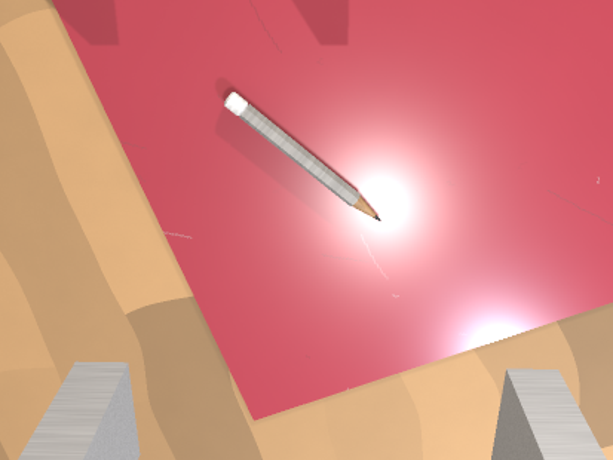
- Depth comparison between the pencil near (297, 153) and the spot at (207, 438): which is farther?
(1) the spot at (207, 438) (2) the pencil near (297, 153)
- 1
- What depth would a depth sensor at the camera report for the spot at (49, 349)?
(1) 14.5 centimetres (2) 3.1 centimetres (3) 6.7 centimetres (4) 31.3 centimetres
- 4
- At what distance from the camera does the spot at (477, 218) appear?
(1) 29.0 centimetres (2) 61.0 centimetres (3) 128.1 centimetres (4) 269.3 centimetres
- 1
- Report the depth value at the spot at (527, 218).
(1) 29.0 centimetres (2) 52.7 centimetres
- 1
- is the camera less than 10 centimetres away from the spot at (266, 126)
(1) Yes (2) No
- 2
